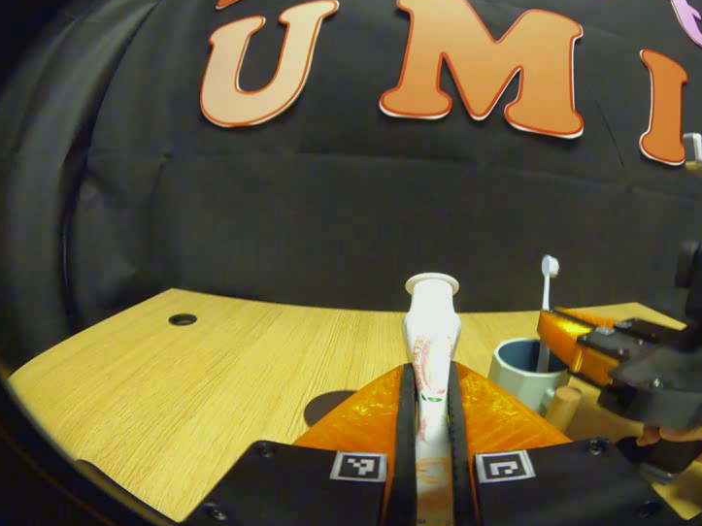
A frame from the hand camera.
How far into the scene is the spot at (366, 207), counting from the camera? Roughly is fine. about 22 inches
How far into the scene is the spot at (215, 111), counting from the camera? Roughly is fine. about 21 inches
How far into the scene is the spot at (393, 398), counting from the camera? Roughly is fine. about 4 inches
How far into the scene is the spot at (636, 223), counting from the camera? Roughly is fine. about 19 inches
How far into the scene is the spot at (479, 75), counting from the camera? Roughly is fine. about 17 inches
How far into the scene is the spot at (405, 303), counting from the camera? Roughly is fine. about 25 inches
